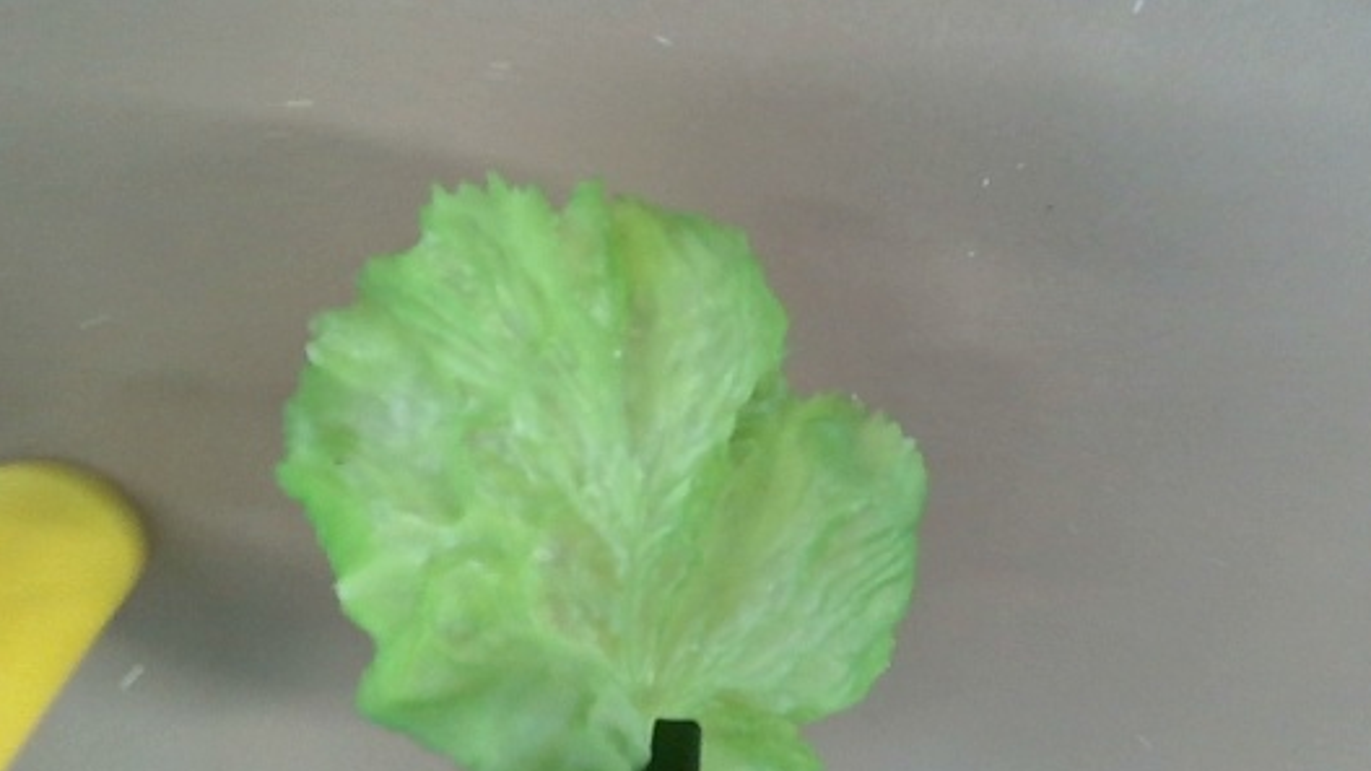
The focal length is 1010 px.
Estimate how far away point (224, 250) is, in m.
0.23
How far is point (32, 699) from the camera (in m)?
0.21
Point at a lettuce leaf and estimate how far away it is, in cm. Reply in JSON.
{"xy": [562, 476], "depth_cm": 13.8}
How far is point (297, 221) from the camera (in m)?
0.23
